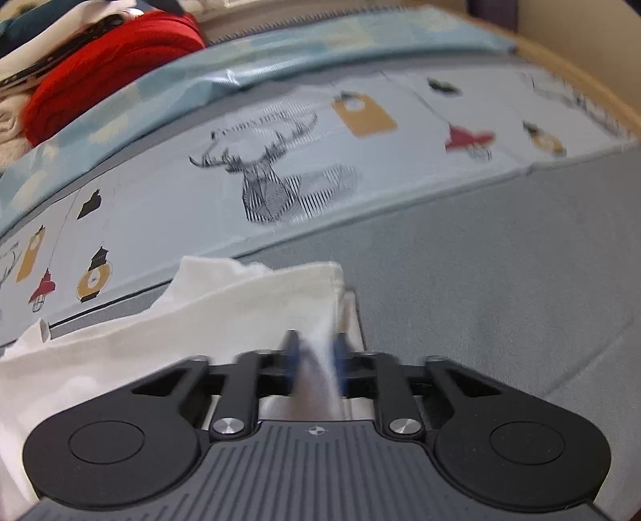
sensor-to-pixel [386, 109] distance - 37.4 centimeters
pixel [263, 162] z distance from camera - 34.5 centimeters
pixel [263, 162] to pixel [89, 196] dist - 35.3 centimeters
foreground pick, pixel [89, 196] vs pixel [127, 361] - Pixel [127, 361]
pixel [197, 384] depth (from camera) - 7.4 centimeters
pixel [127, 361] to pixel [197, 384] straight line - 16.1 centimeters
pixel [448, 248] camera distance - 23.5 centimeters
